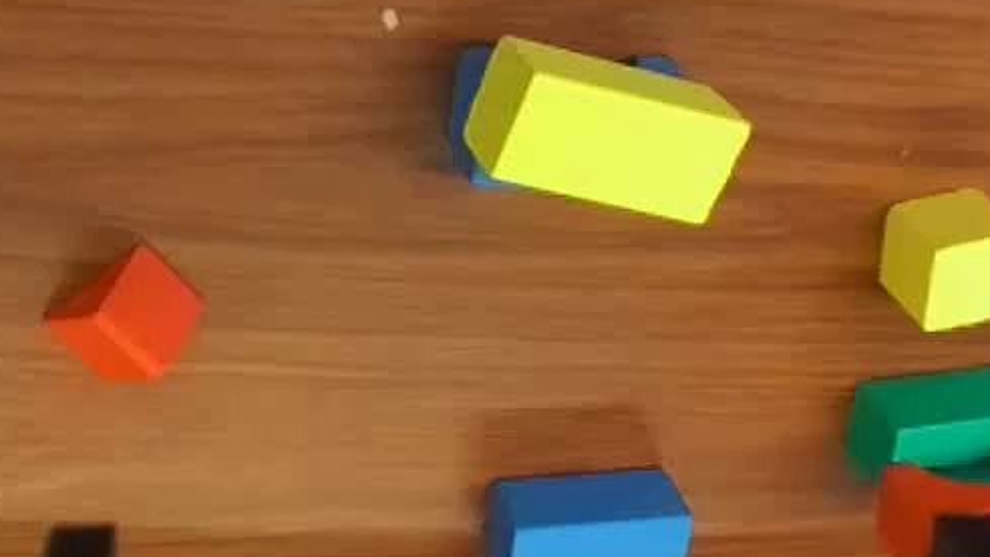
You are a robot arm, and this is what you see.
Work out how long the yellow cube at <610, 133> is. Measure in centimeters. About 7 centimeters
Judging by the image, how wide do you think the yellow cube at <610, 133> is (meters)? About 0.03 meters
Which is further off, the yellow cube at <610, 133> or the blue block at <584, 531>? The blue block
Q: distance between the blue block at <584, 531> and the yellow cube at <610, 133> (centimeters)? About 17 centimeters
